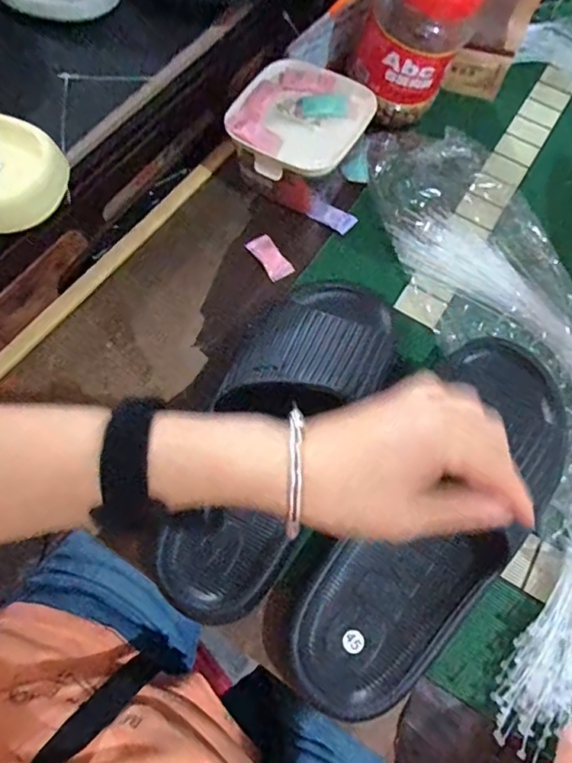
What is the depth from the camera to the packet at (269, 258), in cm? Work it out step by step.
Opposite edges: (254, 238), (285, 277)
Real span across the view ≈ 4.4 cm
Span in pixels = √((285 - 254)² + (277 - 238)²) = 50 px
Focal length ≈ 530 px
Depth = focal length × real span / span in pixels = 530 × 4.4 / 50 = 46.6 cm
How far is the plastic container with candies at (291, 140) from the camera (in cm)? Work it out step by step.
Opposite edges: (334, 72), (248, 182)
Real span across the view ≈ 12.6 cm
Span in pixels = √((334 - 248)² + (182 - 72)²) = 140 px
Depth = focal length × real span / span in pixels = 530 × 12.6 / 140 = 47.7 cm
